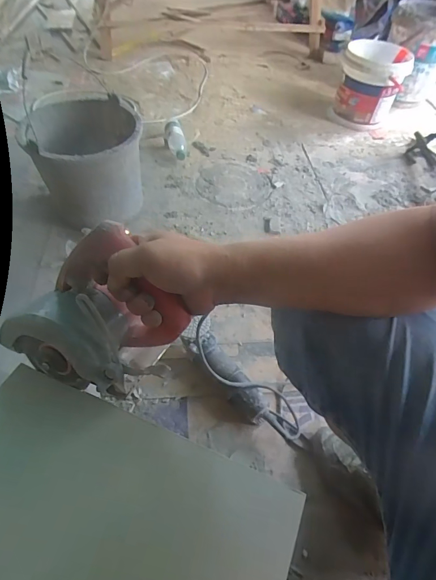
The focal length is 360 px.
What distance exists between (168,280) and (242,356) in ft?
1.714

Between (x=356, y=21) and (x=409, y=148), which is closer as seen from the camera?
(x=409, y=148)

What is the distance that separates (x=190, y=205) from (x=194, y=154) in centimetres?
30.1

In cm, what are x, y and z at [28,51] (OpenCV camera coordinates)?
(-91.7, -115.8, 173.5)

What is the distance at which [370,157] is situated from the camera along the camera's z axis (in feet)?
4.568

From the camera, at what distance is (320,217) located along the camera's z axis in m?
1.127

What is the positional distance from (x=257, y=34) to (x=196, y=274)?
207.8cm

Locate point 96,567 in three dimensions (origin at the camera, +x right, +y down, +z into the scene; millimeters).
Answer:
(-109, 250, 322)

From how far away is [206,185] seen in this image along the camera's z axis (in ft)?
3.880

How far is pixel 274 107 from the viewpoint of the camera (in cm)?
158.4

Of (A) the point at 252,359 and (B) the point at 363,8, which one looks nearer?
(A) the point at 252,359

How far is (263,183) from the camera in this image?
1.219 m

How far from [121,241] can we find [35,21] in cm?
225.3

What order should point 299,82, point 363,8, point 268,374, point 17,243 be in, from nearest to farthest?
1. point 268,374
2. point 17,243
3. point 299,82
4. point 363,8

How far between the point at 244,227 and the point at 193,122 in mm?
601

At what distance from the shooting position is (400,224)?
352 millimetres

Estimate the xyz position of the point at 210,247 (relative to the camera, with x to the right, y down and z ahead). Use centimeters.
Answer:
(-0.7, -4.0, 33.9)

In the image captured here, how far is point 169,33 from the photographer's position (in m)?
1.900

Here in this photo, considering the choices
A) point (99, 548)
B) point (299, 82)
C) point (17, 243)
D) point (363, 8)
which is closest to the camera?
point (99, 548)

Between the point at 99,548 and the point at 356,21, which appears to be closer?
the point at 99,548

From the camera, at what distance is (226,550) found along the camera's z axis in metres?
0.340

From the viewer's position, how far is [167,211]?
1.106 meters

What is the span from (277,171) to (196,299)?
1.031 meters
